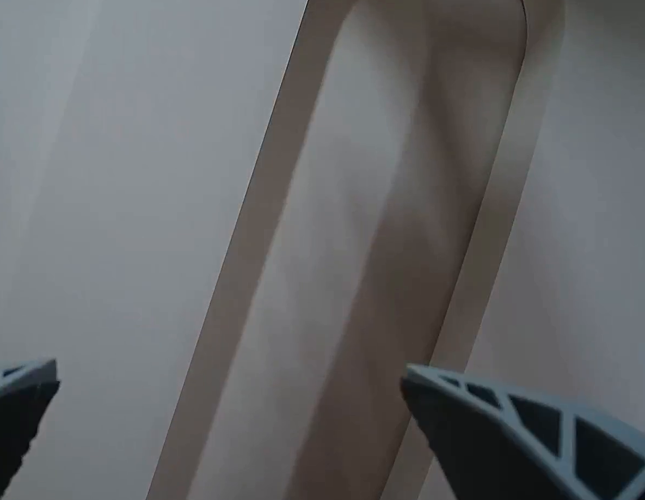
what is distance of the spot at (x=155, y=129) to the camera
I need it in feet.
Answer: Maybe 4.1 feet.
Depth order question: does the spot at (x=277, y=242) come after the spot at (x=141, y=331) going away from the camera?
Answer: yep
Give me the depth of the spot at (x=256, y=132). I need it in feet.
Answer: 4.4 feet or so.
